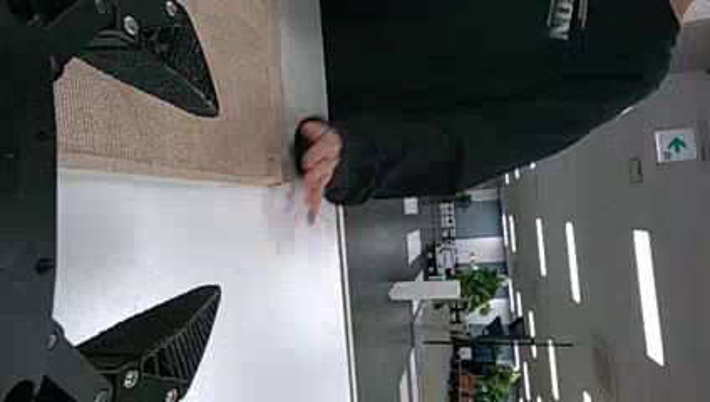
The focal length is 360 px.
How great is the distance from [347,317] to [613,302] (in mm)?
3476

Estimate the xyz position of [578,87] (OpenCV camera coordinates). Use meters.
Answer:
(0.359, -0.184, 0.594)

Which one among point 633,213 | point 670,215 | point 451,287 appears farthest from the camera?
point 451,287

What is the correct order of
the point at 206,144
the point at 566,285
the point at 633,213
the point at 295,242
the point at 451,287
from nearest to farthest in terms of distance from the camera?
the point at 206,144 → the point at 295,242 → the point at 633,213 → the point at 451,287 → the point at 566,285

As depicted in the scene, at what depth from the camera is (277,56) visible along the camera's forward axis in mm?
461

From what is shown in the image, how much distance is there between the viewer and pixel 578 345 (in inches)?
236.03

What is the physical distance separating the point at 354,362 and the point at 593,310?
12.675 feet

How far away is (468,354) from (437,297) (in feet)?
25.851

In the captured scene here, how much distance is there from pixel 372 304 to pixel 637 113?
326.6 cm

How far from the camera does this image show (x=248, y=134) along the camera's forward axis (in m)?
0.391

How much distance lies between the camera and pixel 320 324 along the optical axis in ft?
1.770

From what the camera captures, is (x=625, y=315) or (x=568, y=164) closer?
(x=625, y=315)

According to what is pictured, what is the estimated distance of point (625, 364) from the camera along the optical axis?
4.200 m

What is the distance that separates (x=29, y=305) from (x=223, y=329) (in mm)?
260

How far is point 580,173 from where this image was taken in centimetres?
522.2

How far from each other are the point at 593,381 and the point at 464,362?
6326mm

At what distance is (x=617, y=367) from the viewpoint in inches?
176.04

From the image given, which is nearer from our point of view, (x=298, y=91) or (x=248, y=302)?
(x=248, y=302)

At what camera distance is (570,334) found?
647.8 cm

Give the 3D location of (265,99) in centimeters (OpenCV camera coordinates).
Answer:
(-11.2, -11.8, 42.8)

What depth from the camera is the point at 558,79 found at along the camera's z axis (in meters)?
0.597

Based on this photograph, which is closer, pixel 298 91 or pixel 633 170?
pixel 298 91

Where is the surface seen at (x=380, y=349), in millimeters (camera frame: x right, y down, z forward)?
(238, 1735, 4200)
